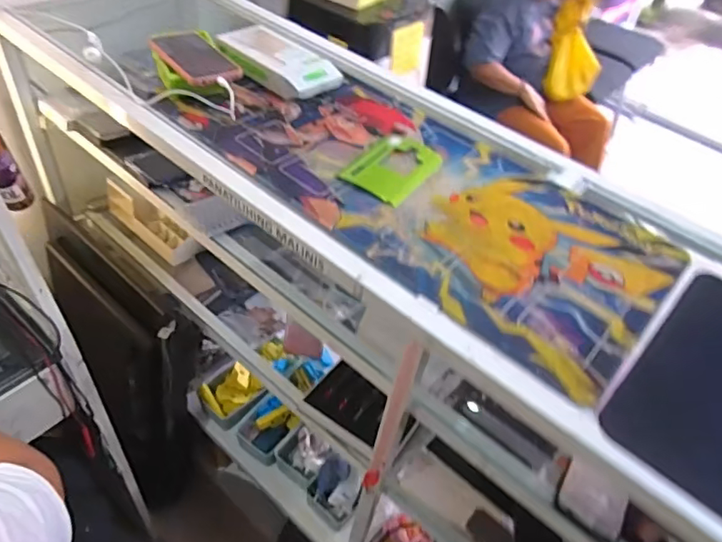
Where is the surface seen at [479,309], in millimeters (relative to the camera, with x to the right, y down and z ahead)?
(119, 39, 543)

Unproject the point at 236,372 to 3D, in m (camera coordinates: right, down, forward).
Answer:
(-0.283, 0.232, 1.229)

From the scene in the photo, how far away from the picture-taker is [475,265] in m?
0.592

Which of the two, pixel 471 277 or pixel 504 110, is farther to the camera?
pixel 504 110

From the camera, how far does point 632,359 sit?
522mm

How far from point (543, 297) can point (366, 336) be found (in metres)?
0.459

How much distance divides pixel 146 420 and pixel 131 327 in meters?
0.254

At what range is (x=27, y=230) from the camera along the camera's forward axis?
111.2 cm

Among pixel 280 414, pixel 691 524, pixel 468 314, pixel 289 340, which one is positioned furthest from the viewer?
pixel 280 414

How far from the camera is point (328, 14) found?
1116 millimetres

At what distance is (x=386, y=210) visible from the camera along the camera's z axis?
24.86 inches

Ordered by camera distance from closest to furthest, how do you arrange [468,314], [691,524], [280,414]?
1. [691,524]
2. [468,314]
3. [280,414]

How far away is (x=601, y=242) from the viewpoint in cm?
64.1

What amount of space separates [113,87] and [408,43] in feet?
2.272

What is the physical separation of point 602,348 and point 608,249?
15.8 cm

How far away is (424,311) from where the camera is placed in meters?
0.539

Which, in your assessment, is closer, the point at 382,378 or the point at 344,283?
the point at 344,283

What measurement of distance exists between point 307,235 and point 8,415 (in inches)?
19.93

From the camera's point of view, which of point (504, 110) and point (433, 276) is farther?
point (504, 110)

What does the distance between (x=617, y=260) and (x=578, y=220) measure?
0.072 metres

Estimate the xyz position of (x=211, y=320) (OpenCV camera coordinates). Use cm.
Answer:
(-29.0, 9.7, 104.9)

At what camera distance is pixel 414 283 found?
562 millimetres

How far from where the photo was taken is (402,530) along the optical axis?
1.061 meters
